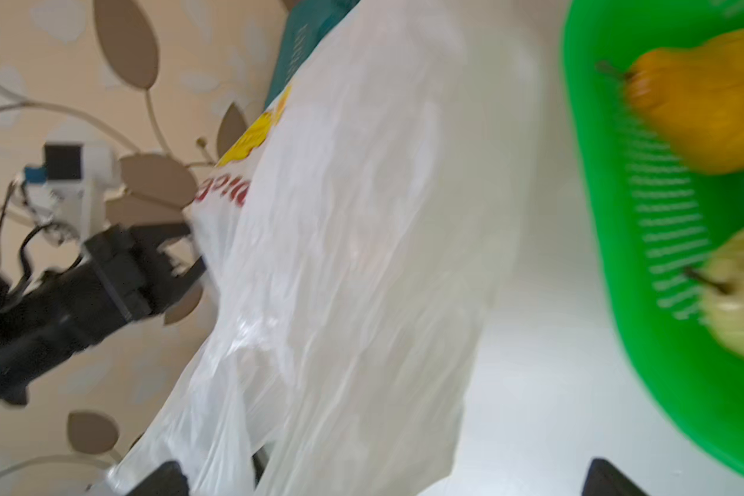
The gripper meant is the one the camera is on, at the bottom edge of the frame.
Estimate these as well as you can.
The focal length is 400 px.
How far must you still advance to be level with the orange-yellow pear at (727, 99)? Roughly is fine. 149 millimeters
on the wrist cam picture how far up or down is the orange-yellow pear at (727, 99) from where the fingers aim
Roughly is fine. 67 millimeters up
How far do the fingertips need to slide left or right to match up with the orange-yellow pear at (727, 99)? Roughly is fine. 173 millimeters to the right
